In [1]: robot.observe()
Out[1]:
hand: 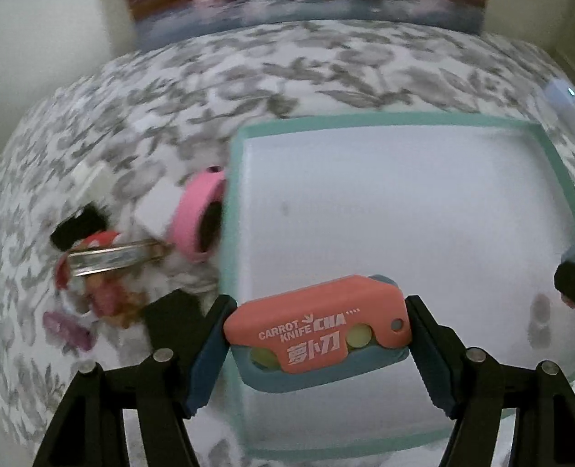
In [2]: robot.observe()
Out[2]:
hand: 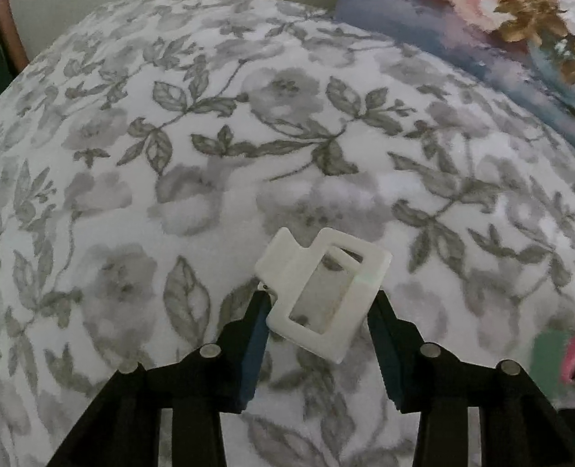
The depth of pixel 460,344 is 5.2 inches.
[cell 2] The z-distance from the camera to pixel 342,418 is 4.7 inches.
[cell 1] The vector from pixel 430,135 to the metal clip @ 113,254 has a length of 10.6 inches.
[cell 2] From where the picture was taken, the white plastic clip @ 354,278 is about 4.3 inches away.
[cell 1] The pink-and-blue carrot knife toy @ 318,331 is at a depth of 3.7 inches.
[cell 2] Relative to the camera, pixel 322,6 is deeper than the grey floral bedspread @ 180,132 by 4.2 inches.
